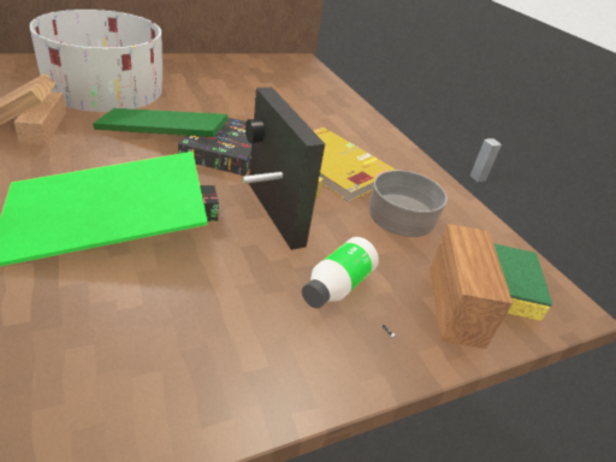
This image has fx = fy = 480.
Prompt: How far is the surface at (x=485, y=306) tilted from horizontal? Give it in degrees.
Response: 90

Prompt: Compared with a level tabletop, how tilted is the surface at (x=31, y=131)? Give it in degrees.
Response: 90

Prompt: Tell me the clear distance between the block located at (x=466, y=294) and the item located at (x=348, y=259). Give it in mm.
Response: 76

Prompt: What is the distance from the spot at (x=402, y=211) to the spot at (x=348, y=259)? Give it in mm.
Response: 145

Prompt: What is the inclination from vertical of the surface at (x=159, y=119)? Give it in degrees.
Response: 80

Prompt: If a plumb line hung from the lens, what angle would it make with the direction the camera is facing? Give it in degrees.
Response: 53

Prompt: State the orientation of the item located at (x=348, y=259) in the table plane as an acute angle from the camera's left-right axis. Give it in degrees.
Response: 52

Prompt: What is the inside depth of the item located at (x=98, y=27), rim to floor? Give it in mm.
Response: 107

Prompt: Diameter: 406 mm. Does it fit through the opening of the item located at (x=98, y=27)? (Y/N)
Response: N

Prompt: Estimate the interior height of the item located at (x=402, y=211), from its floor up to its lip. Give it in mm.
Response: 42

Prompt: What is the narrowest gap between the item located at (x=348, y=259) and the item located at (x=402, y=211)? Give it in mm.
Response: 97

